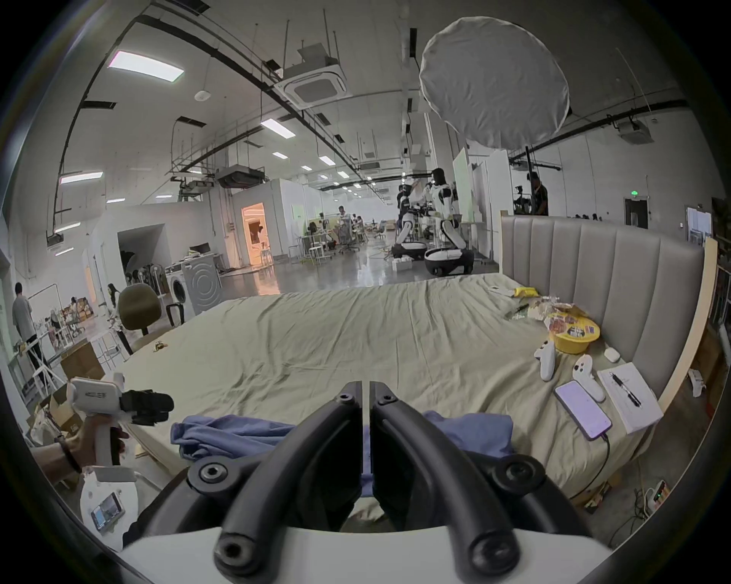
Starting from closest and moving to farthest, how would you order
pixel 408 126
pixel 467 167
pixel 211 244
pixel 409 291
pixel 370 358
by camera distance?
pixel 370 358, pixel 409 291, pixel 467 167, pixel 408 126, pixel 211 244

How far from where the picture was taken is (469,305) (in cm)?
81.6

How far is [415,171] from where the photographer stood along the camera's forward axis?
6694 mm

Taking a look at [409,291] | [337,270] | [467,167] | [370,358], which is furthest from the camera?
[337,270]

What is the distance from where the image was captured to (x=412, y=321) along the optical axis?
0.768 m

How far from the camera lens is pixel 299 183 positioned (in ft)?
23.942

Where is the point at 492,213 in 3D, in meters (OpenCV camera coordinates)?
(2.040, -1.276, 2.951)

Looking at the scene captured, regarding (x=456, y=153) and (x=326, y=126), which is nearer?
(x=456, y=153)

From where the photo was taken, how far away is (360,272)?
4094 mm

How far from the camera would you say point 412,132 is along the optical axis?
605.7cm

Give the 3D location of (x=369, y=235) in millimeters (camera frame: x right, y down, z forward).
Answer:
(120, -1901, 7031)

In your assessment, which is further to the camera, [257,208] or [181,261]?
[257,208]

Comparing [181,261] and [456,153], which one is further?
[456,153]

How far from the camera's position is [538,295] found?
0.731m

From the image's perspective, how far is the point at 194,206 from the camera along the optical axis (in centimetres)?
571.7

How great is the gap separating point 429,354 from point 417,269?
120.97 inches

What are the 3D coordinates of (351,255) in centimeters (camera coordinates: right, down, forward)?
(-40.6, -103.8, 607.2)

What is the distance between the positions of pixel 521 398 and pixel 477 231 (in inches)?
168.95

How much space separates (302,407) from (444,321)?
21.25 inches

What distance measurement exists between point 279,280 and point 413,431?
15.911 feet

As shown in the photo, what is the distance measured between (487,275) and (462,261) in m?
1.819

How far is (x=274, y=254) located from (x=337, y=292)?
6.792 metres

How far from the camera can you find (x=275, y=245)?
7.076 meters
